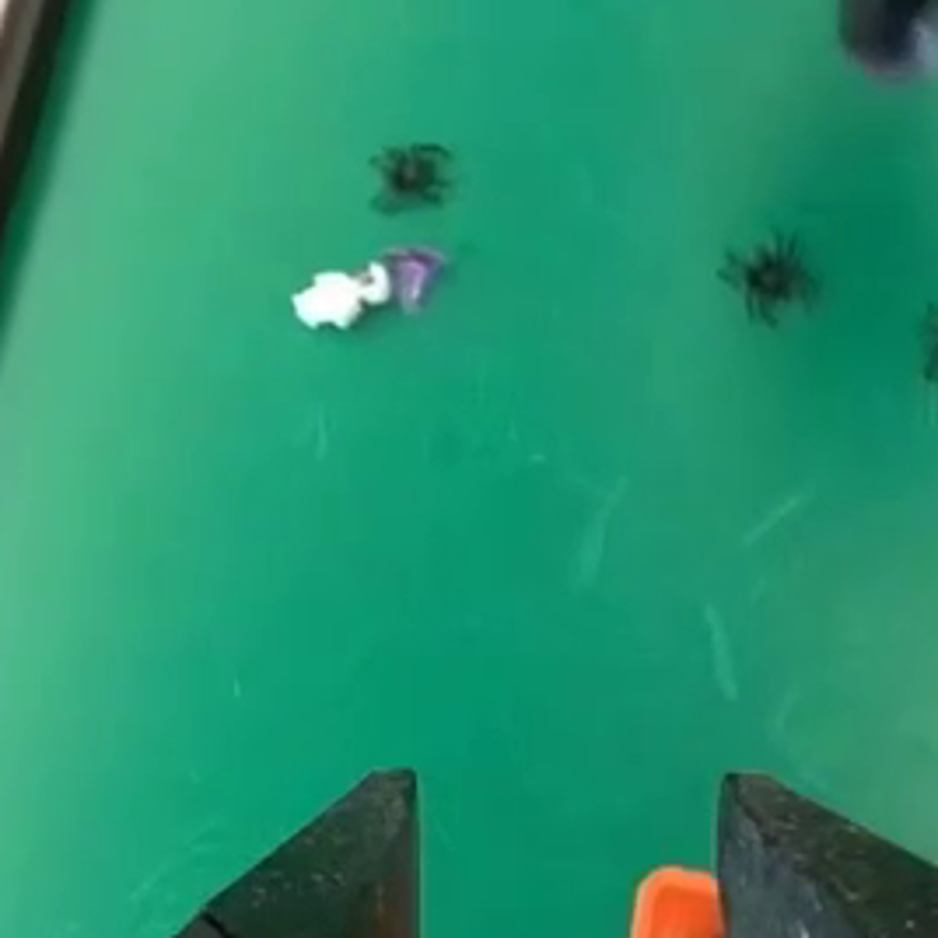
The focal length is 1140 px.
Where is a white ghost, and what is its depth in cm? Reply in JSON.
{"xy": [330, 302], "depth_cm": 42.5}
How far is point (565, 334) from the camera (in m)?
0.41
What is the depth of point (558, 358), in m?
0.41
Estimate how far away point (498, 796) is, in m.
0.38
